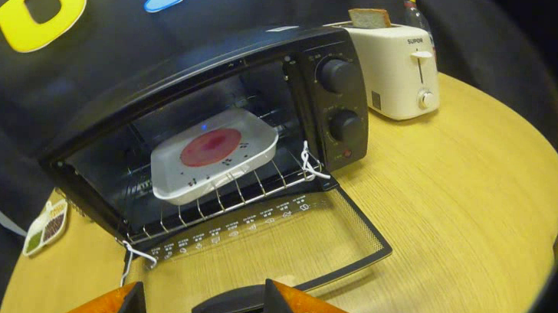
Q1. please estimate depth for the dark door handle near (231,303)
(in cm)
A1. 15.2cm

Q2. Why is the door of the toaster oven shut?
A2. It is not shut; it is open.

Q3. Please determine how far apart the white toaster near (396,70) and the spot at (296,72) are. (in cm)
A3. 18.9cm

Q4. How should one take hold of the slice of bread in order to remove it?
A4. Grip its exposed top edge gently and lift upward.

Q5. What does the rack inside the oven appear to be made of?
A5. Metal wire.

